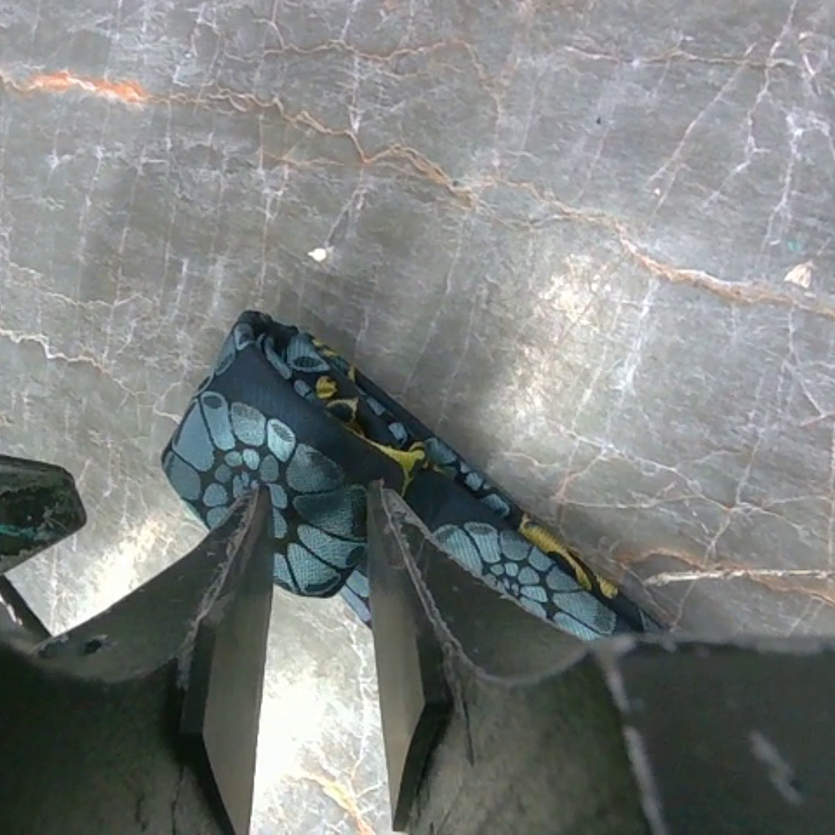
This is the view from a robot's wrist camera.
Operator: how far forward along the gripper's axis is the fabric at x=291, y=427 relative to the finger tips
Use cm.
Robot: 1.4cm.
